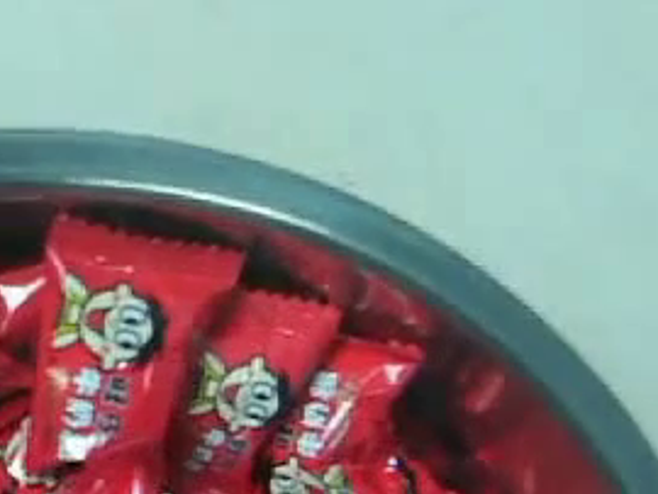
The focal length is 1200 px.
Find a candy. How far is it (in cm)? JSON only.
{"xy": [130, 298], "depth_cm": 17.3}
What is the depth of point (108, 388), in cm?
17.4
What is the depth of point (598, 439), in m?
0.182
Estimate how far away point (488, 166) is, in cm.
21.2
